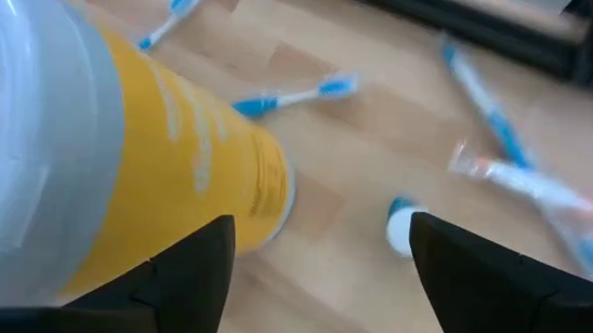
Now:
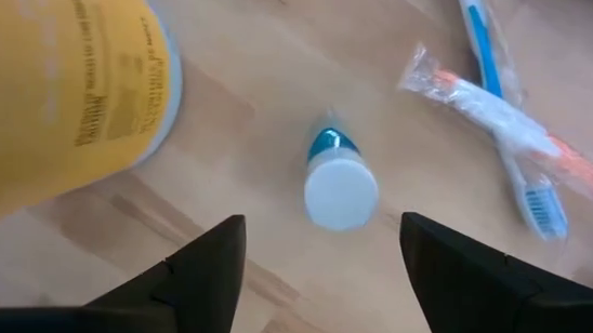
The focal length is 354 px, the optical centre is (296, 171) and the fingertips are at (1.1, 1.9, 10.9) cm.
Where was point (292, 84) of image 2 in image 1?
[371, 176]
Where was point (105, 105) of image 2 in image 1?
[262, 195]
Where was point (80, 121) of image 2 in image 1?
[252, 201]
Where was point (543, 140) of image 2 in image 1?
[576, 200]
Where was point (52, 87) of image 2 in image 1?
[244, 179]
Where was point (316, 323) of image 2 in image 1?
out of view
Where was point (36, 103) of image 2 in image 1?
[232, 189]
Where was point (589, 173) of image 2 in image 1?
out of view
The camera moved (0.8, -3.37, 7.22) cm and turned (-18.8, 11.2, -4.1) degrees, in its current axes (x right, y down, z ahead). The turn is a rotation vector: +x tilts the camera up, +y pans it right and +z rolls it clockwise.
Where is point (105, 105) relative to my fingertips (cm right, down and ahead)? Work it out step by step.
Match in image 1: (262, 195)
Lens distortion: small
Corrected for the turn = (262, 195) rotated by (18.8, -11.2, 4.1) degrees = (189, 70)
Shift in x = 189 - 105 = 84 px
Pixels from centre = 189 - 296 = -107 px
Depth = (focal length · move right - pixels from centre · move ahead) / shift = (354 · 0.8 - (-107) · 7.22) / 84 = (283.2 - (-772.54)) / 84 = 1055.74 / 84 = 12.6 cm
Right of the camera = (x - centre x) · depth / focal length = (105 - 296) · 12.6 / 354 = -6.8 cm
Down from the camera = (y - centre y) · depth / focal length = (105 - 171) · 12.6 / 354 = -2.3 cm
From the fingertips = (right, down, depth) - fingertips = (-6.8, -2.3, 12.6) - (1.1, 1.9, 10.9) = (-7.9, -4.2, 1.7) cm
Between the fingers? no
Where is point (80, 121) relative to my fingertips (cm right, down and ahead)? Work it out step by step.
Match in image 1: (252, 201)
Lens distortion: small
Corrected for the turn = (252, 201) rotated by (18.8, -11.2, 4.1) degrees = (178, 75)
Shift in x = 178 - 80 = 98 px
Pixels from centre = 178 - 296 = -118 px
Depth = (focal length · move right - pixels from centre · move ahead) / shift = (354 · 0.8 - (-118) · 7.22) / 98 = (283.2 - (-851.96)) / 98 = 1135.16 / 98 = 11.6 cm
Right of the camera = (x - centre x) · depth / focal length = (80 - 296) · 11.6 / 354 = -7.1 cm
Down from the camera = (y - centre y) · depth / focal length = (121 - 171) · 11.6 / 354 = -1.6 cm
From the fingertips = (right, down, depth) - fingertips = (-7.1, -1.6, 11.6) - (1.1, 1.9, 10.9) = (-8.2, -3.5, 0.7) cm
Between the fingers? no
